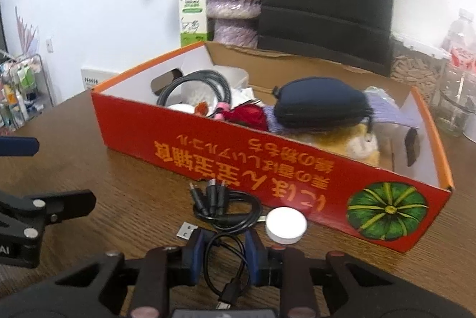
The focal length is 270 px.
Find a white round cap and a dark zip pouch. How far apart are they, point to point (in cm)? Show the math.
White round cap: pixel (287, 225), depth ≈ 19.2 cm
Dark zip pouch: pixel (314, 103), depth ≈ 16.6 cm
Difference in the image plane ≈ 8.6 cm
Depth difference = 19.2 − 16.6 = 2.6 cm
Distance = √(difference in the image plane² + depth difference²) = √(8.6² + 2.6²) = 9.0 cm
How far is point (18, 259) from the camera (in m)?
0.093
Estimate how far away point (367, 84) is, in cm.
31.4
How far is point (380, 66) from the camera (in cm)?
39.0
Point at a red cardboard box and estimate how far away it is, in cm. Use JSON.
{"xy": [386, 205], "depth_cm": 15.8}
